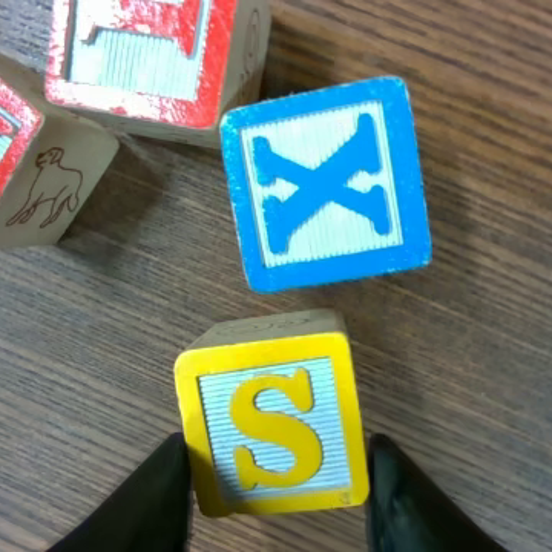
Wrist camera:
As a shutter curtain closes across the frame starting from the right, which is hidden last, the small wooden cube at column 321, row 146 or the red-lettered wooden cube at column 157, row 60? the red-lettered wooden cube
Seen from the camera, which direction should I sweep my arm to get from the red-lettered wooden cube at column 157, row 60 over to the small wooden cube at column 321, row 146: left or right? right
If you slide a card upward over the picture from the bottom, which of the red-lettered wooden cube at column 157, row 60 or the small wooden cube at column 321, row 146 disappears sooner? the small wooden cube
